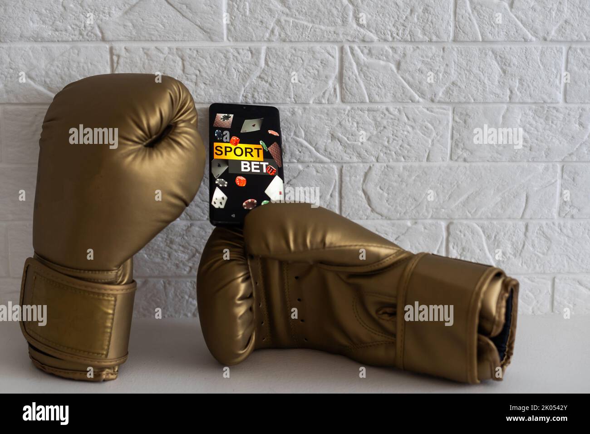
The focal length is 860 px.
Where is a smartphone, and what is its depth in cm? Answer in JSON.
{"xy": [243, 160], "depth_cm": 107.1}
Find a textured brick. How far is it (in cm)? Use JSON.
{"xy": [241, 71], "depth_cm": 110.5}
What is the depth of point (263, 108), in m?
1.097
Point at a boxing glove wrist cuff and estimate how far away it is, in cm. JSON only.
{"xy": [453, 318], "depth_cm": 91.5}
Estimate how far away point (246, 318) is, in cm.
97.5
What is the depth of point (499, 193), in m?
1.141
